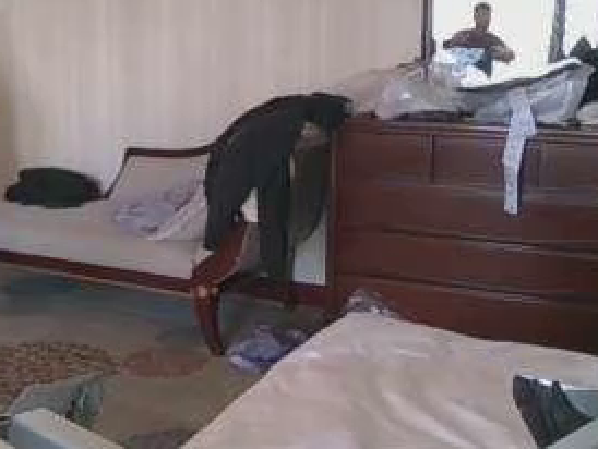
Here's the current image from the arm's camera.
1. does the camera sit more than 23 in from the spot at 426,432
yes
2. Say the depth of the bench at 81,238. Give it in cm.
About 339.3 cm.
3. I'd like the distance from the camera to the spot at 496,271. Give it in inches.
The camera is 117.2 in from the spot at 496,271.
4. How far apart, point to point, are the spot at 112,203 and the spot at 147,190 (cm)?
It comes to 17.9 cm.
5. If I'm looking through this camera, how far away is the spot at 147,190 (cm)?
Approximately 385.0 cm.
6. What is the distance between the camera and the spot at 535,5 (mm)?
About 3198 mm.
